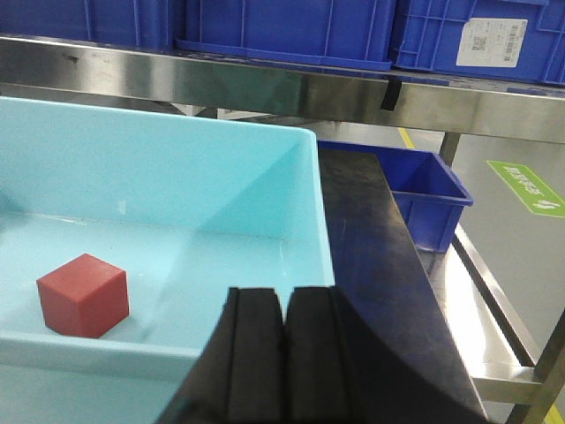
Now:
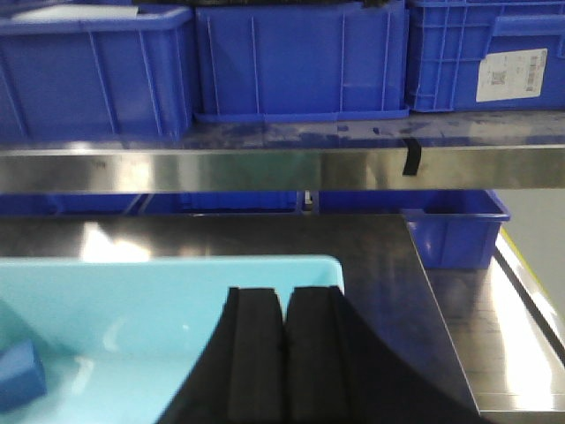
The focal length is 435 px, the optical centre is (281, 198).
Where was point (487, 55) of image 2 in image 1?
[471, 18]
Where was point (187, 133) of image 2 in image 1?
[166, 50]
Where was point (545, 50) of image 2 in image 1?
[525, 21]
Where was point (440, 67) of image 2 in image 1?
[426, 24]
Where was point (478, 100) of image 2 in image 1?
[457, 64]
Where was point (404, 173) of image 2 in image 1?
[382, 107]
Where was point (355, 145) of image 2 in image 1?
[338, 73]
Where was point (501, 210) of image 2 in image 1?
[465, 195]
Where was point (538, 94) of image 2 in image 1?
[514, 65]
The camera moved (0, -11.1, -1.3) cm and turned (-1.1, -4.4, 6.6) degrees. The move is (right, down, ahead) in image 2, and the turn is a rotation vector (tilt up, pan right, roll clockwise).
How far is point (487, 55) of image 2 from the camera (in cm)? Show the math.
Match in image 1: (471, 18)
Lens distortion: small
Without the rotation = (471, 18) rotated by (1.1, 4.4, -6.6) degrees = (490, -22)
Parallax in y = -22 - 55 = -77 px
Pixels from centre = -22 - 198 = -220 px
Depth = (focal length * move down - pixels from centre * move ahead) / parallax = (435 * (-11.1) - (-220) * (-1.3)) / (-77) = (-4828.5 - 286) / (-77) = -5114.5 / (-77) = 66.4 cm
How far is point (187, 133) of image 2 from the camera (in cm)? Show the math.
Match in image 1: (166, 50)
Lens distortion: small
Without the rotation = (166, 50) rotated by (1.1, 4.4, -6.6) degrees = (184, 56)
Parallax in y = 56 - 133 = -77 px
Pixels from centre = 56 - 198 = -142 px
Depth = (focal length * move down - pixels from centre * move ahead) / parallax = (435 * (-11.1) - (-142) * (-1.3)) / (-77) = (-4828.5 - 184.6) / (-77) = -5013.1 / (-77) = 65.1 cm
